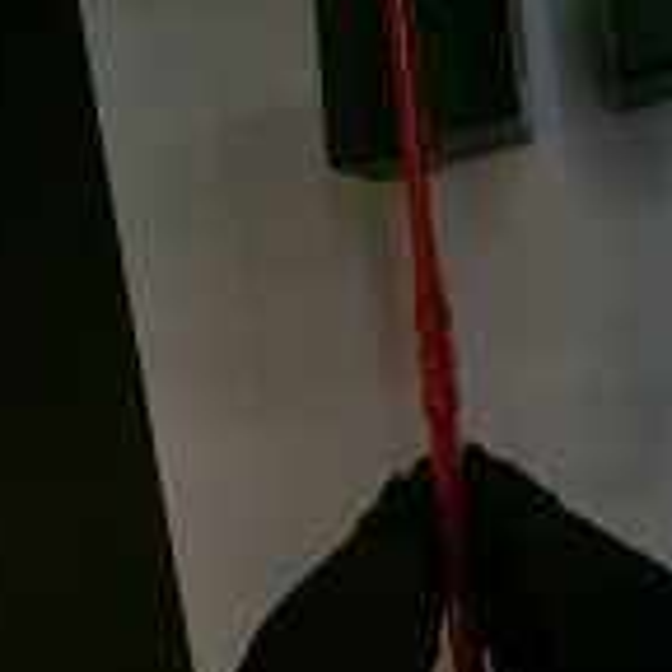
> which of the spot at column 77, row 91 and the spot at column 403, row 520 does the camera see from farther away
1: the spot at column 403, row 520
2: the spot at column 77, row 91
2
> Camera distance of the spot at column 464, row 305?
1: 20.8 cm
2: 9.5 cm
1
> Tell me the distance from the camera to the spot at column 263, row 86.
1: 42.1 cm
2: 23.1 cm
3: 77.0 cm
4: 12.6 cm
2
